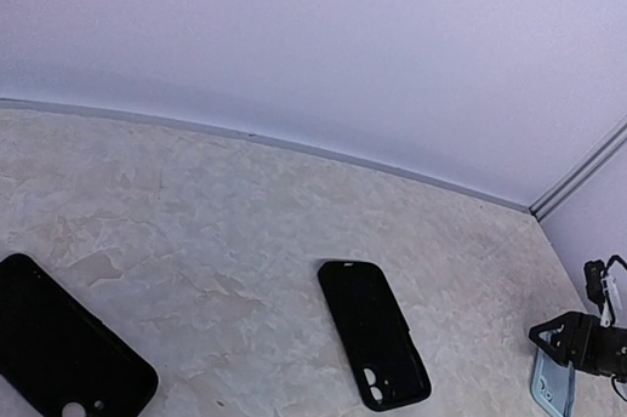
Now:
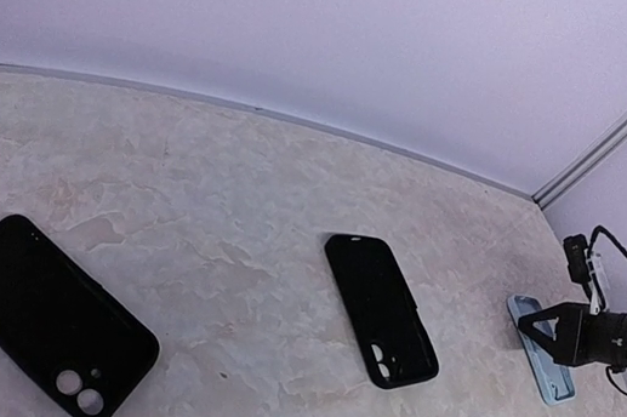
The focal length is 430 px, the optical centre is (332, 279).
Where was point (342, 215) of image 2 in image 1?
[335, 240]
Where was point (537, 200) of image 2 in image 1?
[534, 212]
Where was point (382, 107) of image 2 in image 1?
[374, 128]
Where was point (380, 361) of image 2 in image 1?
[372, 385]
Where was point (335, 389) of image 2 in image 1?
[328, 414]
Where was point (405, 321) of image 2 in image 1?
[398, 344]
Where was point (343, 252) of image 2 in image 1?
[336, 278]
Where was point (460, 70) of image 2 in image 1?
[450, 89]
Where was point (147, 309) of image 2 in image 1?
[146, 342]
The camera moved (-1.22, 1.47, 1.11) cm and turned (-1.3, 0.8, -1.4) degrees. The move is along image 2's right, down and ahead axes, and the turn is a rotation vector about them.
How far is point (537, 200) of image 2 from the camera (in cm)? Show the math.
Same point in image 1: (534, 212)
Lens distortion: too large to triangulate
Depth by eye ~ 86.0 cm
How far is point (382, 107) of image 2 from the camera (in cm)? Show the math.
Same point in image 1: (374, 128)
Lens distortion: too large to triangulate
Depth by eye ~ 55.4 cm
